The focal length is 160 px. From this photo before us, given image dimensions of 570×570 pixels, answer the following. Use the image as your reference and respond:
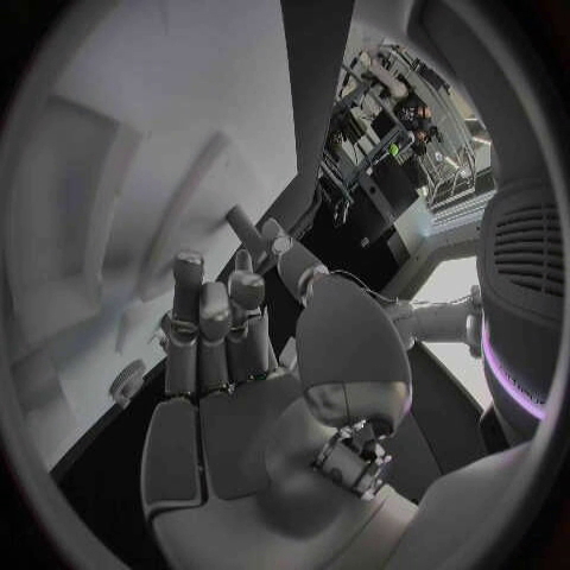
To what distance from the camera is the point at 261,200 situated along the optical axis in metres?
0.18

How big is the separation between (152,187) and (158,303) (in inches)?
4.27

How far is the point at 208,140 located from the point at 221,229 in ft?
0.27

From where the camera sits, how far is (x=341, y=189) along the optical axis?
854 millimetres

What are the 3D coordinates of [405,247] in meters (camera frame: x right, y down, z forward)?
(2.926, -0.679, 3.030)

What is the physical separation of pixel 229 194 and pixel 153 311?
0.12 meters

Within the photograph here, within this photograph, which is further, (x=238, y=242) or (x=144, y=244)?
(x=238, y=242)

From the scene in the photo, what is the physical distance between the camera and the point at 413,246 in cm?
277.9

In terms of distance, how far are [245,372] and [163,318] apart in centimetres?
12.5

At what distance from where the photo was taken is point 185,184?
0.226ft

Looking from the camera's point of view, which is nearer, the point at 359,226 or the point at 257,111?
the point at 257,111

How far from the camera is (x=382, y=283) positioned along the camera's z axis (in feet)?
10.47

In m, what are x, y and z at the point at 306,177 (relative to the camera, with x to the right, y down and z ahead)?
(0.049, -0.159, 0.270)

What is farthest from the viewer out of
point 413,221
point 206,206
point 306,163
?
point 413,221

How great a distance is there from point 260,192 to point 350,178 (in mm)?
958

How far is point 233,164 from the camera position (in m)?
0.09

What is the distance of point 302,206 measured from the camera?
457mm

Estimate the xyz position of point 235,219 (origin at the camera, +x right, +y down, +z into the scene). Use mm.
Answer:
(-36, -42, 122)

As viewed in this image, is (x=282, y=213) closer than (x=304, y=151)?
No

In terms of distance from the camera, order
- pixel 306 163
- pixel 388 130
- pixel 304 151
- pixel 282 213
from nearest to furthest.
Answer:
pixel 304 151 < pixel 306 163 < pixel 282 213 < pixel 388 130

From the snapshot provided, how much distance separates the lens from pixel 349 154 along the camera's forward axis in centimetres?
276.9

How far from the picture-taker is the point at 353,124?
31.38 inches

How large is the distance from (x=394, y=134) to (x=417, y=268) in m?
2.73
